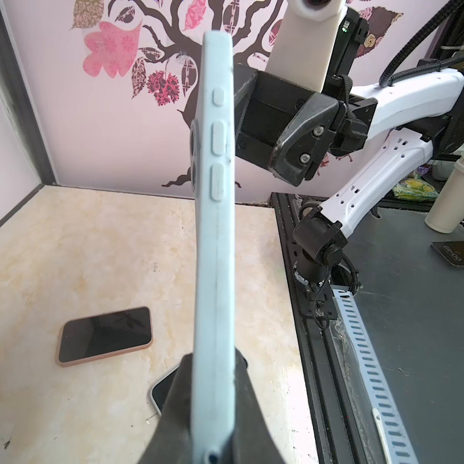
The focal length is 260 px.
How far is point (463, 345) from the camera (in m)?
0.47
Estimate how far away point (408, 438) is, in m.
0.36
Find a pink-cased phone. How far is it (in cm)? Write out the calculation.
Position in the image: (104, 335)
Endpoints: (59, 345), (151, 327)
Span in pixels = √((151 - 59)² + (345 - 327)²) = 94 px
Physical span ≈ 15.0 cm
Distance from the camera = focal length · physical span / span in pixels = 260 · 15.0 / 94 = 41.5 cm
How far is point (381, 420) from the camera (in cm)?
37.6
